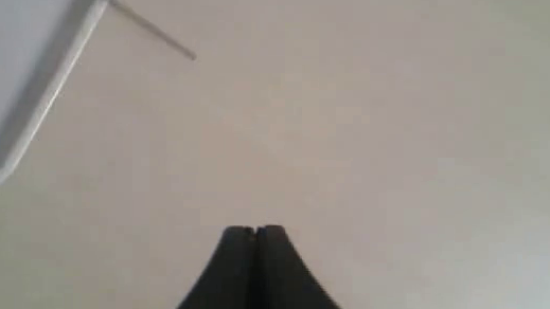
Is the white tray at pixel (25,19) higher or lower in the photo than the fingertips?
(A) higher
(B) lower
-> A
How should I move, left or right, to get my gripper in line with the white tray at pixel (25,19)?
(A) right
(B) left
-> B
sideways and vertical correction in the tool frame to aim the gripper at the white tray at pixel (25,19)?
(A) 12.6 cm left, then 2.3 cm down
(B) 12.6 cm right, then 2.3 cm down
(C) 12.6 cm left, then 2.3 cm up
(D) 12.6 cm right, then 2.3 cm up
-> C
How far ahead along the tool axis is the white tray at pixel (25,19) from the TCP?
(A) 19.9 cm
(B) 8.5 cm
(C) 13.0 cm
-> A
